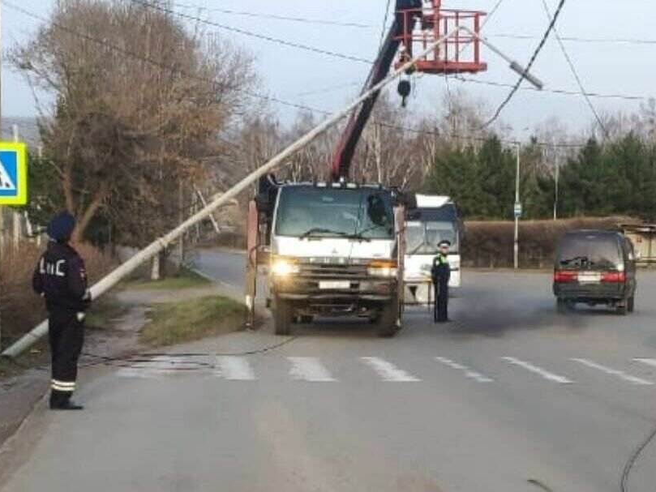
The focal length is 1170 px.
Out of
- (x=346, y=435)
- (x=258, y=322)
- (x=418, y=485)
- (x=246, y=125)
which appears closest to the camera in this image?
(x=418, y=485)

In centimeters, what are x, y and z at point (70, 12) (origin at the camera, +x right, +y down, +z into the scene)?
(-1072, -974, 4844)

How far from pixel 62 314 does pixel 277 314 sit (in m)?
11.0

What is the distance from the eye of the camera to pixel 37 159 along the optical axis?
43280mm

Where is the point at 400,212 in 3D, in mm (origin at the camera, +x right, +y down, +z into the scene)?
(1385, -638, 22425)

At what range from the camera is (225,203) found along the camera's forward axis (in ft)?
81.8

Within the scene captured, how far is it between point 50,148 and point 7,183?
2749 centimetres

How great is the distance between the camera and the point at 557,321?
2867cm

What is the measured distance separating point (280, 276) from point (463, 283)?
97.0 feet

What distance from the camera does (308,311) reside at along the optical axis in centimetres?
2220

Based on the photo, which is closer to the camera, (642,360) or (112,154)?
(642,360)

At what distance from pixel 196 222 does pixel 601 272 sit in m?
12.5

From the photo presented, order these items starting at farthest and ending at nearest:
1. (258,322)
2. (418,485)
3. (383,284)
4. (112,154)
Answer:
1. (112,154)
2. (258,322)
3. (383,284)
4. (418,485)

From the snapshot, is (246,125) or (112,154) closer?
(112,154)

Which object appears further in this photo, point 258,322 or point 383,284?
point 258,322

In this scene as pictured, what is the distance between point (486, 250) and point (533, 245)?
2791mm

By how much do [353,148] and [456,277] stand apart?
6003 mm

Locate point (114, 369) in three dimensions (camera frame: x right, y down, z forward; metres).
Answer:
(-2.94, 1.70, 16.03)

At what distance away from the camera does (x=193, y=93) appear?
46365 mm

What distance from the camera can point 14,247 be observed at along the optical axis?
2148cm

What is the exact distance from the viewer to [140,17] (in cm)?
4869

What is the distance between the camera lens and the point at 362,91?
30964 millimetres

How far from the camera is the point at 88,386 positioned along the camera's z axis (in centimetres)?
1384
